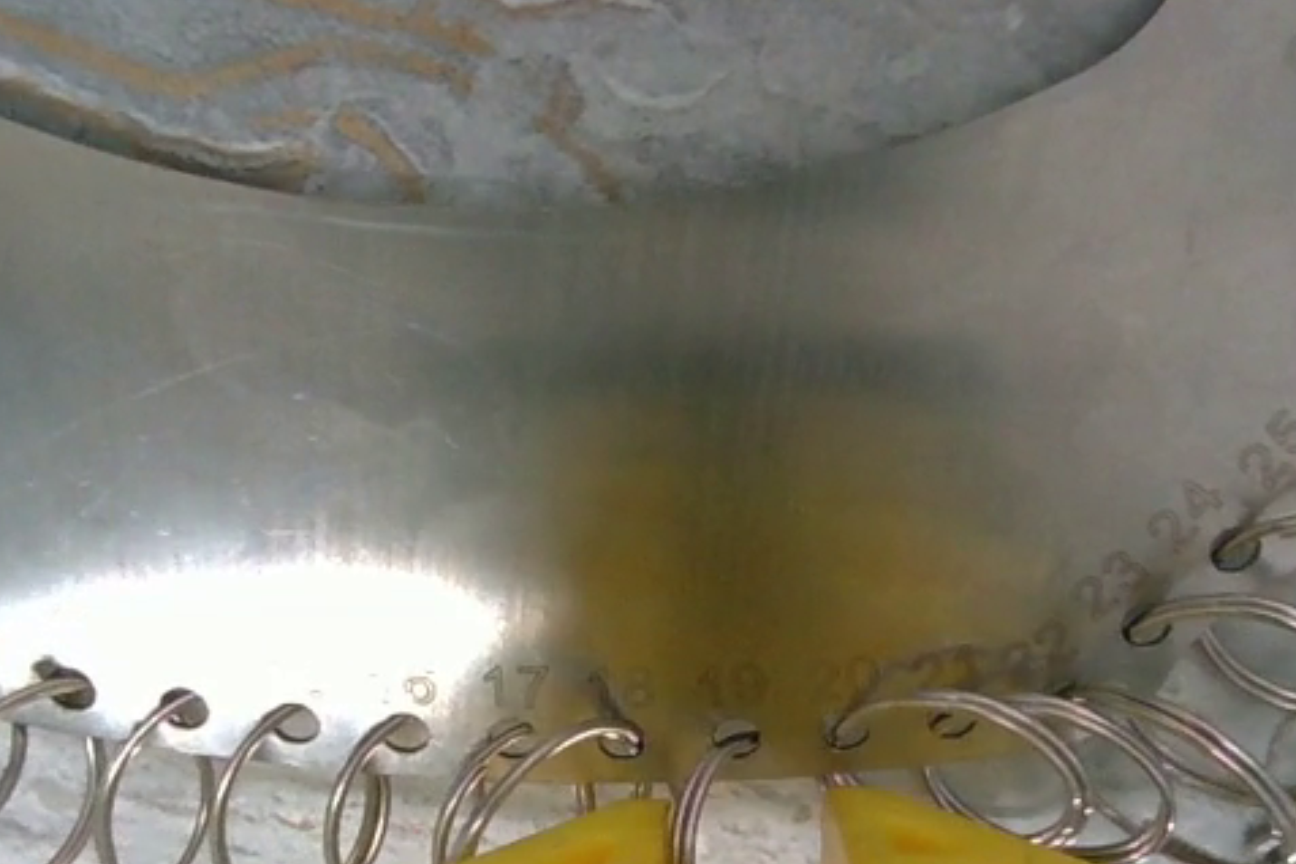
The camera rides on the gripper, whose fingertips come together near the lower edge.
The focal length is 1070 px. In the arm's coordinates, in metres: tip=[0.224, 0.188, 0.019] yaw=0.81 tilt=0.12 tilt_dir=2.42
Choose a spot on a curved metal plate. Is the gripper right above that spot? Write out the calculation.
Curved metal plate: pixel (767, 474)
Spot straight below the gripper: (754, 794)
Gap right in the image ≈ 0.002 m
Gap up in the image ≈ 0.032 m
Image right, in the arm's axes = (cos(yaw), sin(yaw)) = (cos(0.81), sin(0.81)) = (0.689, 0.724)
Image up, in the arm's axes = (-sin(yaw), cos(yaw)) = (-0.724, 0.689)
Move = gap right × image right + gap up × image up = 0.002 × (0.689, 0.724) + 0.032 × (-0.724, 0.689) = (-0.022, 0.023) m
New position = tip + move = (0.224, 0.188) + (-0.022, 0.023) = (0.202, 0.211) m
Length of the move = √((-0.022)² + 0.023²) = 0.032 m
Lined up (within 0.02 m)? 0.032 ≥ 0.02, so no
